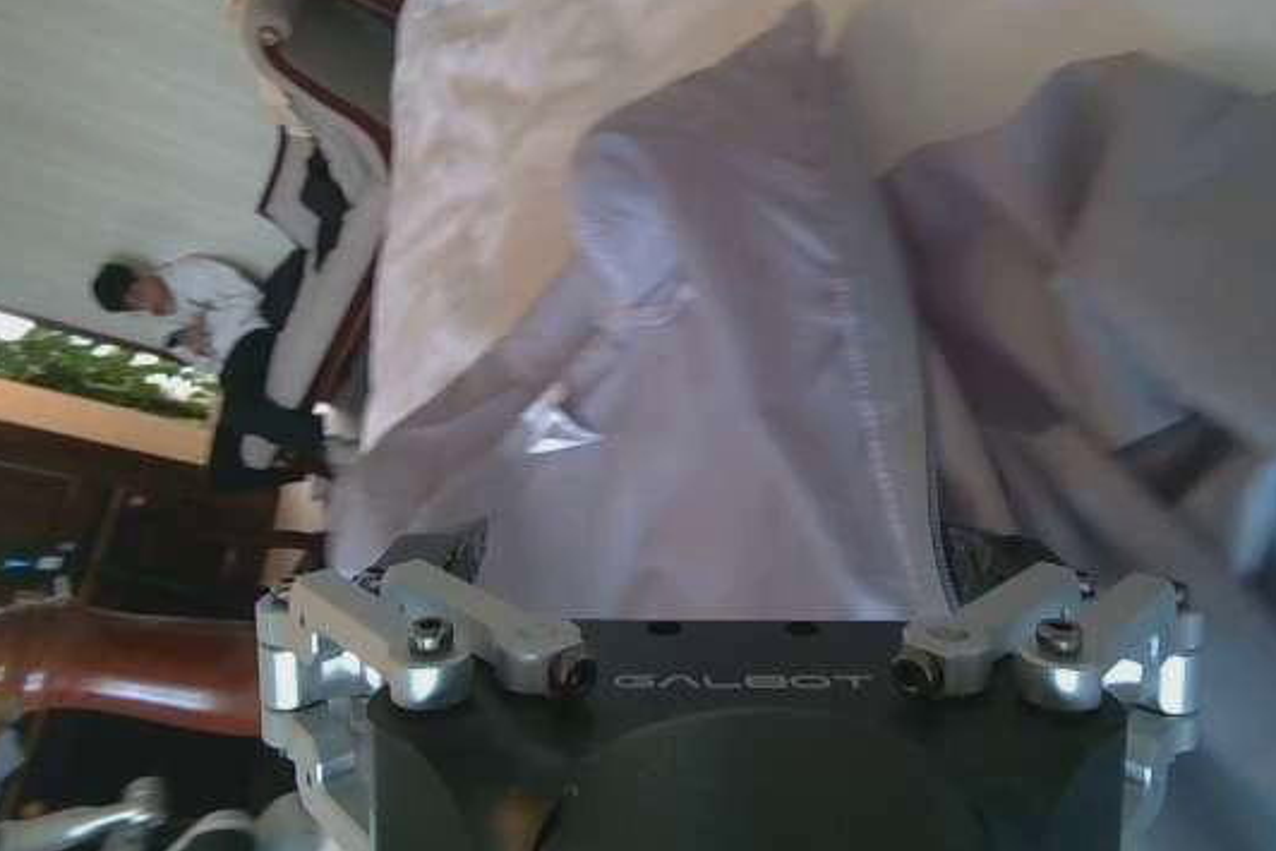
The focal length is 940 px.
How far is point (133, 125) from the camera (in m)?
3.655
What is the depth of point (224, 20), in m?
3.446
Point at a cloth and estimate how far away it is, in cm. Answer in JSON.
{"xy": [214, 293], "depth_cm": 401.2}
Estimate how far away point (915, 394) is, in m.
0.255
